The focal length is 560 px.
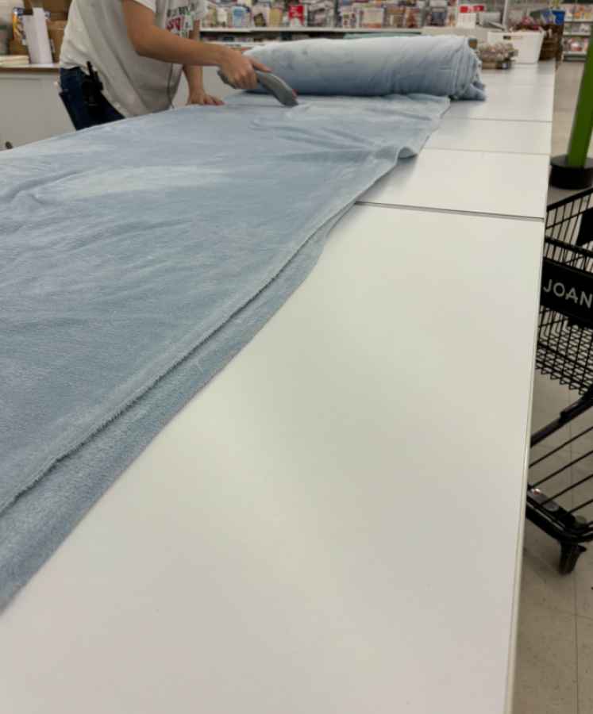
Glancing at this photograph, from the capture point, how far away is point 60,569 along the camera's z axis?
345 mm

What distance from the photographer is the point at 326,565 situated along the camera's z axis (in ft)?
1.12

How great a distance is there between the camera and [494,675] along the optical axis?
0.28 meters

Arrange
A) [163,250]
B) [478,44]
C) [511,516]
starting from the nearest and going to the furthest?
[511,516], [163,250], [478,44]

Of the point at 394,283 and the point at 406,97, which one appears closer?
the point at 394,283

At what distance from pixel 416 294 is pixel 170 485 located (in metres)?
0.37

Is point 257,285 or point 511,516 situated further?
point 257,285

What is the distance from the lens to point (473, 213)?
0.90 meters

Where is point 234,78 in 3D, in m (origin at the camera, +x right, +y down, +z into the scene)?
(-0.20, -0.91, 1.83)

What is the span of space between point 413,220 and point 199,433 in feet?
1.88

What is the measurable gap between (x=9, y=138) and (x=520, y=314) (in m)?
3.51

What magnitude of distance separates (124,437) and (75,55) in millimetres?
1994

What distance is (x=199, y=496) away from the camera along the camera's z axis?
390 millimetres

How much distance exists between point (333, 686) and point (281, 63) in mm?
2132

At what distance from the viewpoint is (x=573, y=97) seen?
5.34 m

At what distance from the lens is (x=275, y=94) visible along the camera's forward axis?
183 centimetres

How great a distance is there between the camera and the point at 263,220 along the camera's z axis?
84 cm

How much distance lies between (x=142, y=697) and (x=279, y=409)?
0.24m

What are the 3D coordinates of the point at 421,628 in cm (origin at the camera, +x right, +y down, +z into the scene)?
(7, 15, 31)

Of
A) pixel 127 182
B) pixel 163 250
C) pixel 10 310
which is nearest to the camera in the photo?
pixel 10 310

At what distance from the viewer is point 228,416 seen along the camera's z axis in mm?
462

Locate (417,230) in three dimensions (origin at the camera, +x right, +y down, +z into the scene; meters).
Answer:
(0.18, -0.19, 0.83)

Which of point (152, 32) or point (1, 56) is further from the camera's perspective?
point (1, 56)
